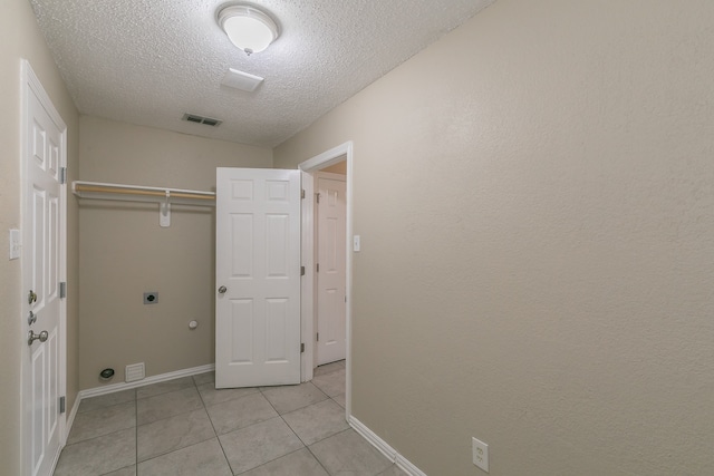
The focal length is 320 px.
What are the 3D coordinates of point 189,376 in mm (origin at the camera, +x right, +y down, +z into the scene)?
(-1652, 1361, 3107)

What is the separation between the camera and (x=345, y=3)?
4.78 ft

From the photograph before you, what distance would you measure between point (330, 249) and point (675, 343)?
284 centimetres

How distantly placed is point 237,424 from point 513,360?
197 centimetres

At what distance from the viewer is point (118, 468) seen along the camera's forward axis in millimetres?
1837

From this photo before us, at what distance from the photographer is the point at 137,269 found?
9.50 ft

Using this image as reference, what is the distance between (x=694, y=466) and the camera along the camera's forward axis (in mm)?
923

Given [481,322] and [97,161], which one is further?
[97,161]

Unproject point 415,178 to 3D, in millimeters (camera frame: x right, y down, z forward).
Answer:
(340, -343, 1833)

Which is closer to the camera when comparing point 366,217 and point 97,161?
point 366,217

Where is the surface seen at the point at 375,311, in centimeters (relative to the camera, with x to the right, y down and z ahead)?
(12, 49, 212)

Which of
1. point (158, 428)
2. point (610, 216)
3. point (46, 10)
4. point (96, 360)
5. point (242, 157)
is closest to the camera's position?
point (610, 216)

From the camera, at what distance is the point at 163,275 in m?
3.02

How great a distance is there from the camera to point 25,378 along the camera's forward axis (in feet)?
4.42

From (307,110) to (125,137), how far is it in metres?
1.70

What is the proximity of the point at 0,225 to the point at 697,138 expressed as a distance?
2289mm

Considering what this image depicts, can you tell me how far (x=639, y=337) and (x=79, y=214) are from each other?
367cm

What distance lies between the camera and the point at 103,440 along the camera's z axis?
2088 mm

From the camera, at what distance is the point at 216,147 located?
332 cm

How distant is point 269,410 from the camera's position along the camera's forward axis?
2471 millimetres

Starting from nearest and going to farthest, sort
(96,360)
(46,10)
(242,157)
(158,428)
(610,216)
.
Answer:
(610,216)
(46,10)
(158,428)
(96,360)
(242,157)

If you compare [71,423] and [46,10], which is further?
[71,423]

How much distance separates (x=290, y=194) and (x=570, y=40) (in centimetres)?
233
